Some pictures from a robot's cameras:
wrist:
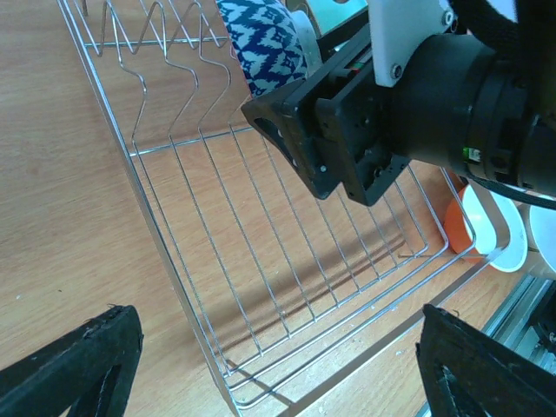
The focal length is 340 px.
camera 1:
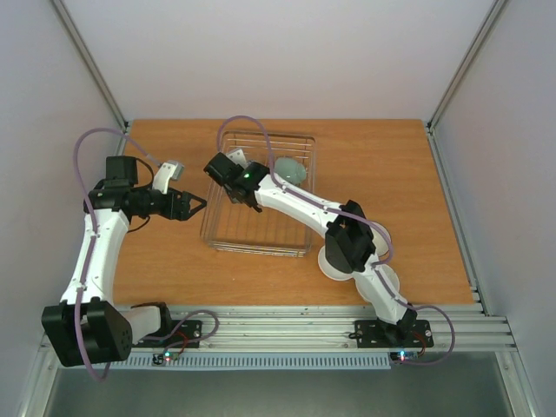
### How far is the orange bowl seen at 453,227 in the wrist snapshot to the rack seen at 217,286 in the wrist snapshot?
Approx. 30.7 centimeters

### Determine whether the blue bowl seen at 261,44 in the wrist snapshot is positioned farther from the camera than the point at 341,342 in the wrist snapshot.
No

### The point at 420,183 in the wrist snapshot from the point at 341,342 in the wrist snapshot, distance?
Approx. 25.1 centimeters

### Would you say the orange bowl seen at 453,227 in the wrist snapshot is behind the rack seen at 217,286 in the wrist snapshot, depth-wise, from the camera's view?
Yes

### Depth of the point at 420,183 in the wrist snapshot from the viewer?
Approx. 46.3 centimeters

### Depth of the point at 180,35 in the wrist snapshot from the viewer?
Approx. 37.3 centimeters

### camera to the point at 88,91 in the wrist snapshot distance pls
Approx. 31.0 centimeters

